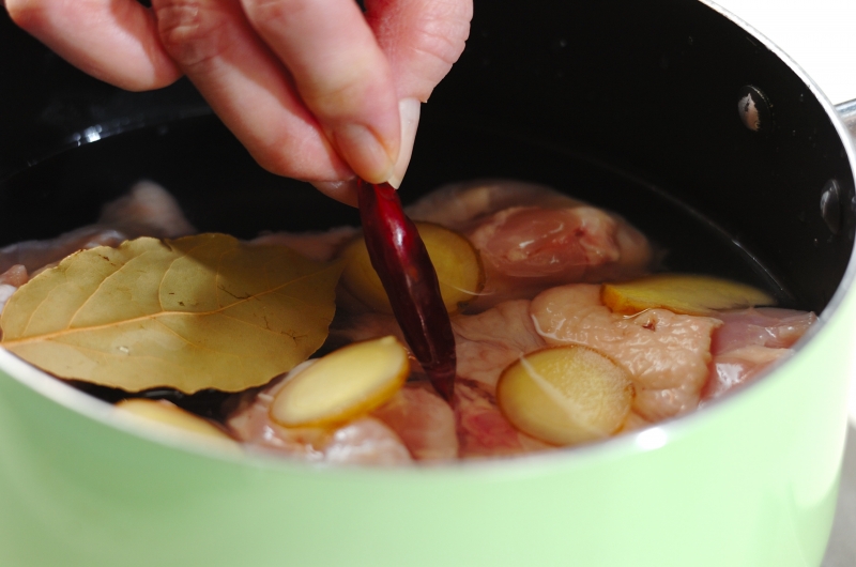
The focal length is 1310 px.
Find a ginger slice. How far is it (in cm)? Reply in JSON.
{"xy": [682, 295], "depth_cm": 31.7}
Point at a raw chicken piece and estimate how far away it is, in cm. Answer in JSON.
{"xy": [534, 236], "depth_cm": 33.7}
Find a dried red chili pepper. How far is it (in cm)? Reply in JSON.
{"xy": [409, 282], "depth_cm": 28.5}
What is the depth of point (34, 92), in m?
0.379
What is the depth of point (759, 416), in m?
0.216
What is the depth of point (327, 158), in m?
0.298
